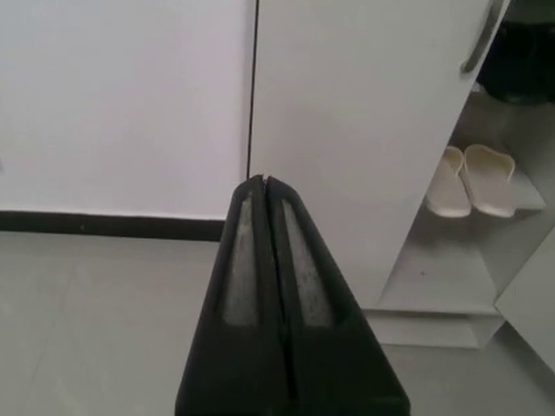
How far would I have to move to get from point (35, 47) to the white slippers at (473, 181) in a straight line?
Roughly 858 mm.
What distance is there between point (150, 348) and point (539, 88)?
Roughly 854 mm.
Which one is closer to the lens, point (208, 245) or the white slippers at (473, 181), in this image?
The white slippers at (473, 181).
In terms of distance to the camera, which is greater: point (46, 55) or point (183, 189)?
Point (183, 189).
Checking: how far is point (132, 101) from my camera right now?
Roughly 892 mm.
